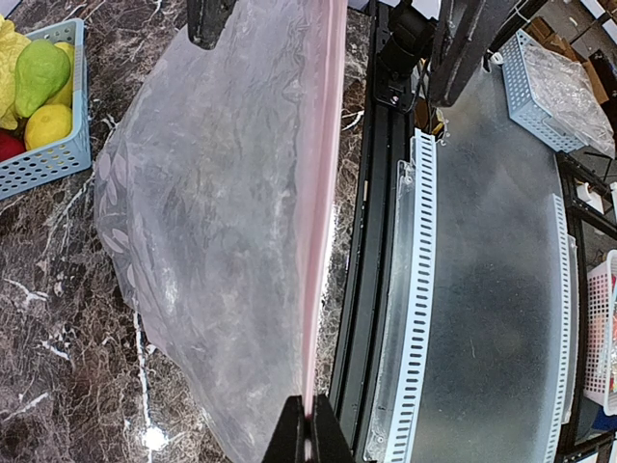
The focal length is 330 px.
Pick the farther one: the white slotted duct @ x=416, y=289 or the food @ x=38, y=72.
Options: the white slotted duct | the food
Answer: the white slotted duct
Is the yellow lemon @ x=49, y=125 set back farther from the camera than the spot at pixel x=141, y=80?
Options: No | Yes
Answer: No
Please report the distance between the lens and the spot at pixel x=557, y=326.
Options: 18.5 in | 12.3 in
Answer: 18.5 in
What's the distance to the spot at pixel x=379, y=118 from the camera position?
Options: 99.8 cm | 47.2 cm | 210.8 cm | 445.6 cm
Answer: 47.2 cm
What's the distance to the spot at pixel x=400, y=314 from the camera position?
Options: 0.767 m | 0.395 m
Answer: 0.395 m
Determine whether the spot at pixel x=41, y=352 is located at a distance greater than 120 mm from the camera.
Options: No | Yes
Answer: Yes
